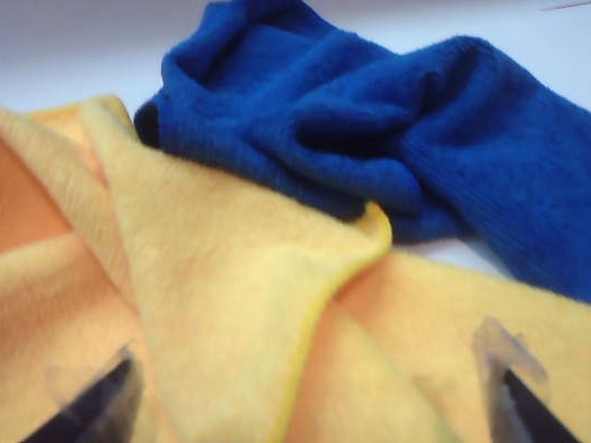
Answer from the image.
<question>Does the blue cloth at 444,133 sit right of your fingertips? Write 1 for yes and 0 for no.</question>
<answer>1</answer>
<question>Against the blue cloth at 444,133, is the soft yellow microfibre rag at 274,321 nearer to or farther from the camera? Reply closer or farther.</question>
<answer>Closer.</answer>
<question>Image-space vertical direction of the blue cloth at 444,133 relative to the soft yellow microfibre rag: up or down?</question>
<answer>Up.</answer>
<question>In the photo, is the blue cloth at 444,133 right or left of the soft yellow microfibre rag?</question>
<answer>Right.</answer>
